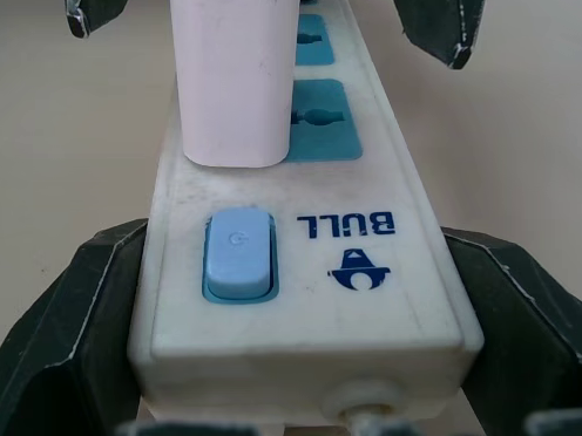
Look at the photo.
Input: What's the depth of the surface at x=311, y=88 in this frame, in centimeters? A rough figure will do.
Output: ~12cm.
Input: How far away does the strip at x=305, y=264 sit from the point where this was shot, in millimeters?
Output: ~82mm.
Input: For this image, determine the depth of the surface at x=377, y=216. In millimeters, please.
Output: ~90mm.
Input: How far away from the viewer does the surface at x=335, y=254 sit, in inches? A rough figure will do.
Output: ~3in.
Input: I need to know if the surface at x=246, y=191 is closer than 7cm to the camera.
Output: No.
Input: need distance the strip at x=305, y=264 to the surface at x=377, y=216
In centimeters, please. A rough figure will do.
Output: ~2cm.
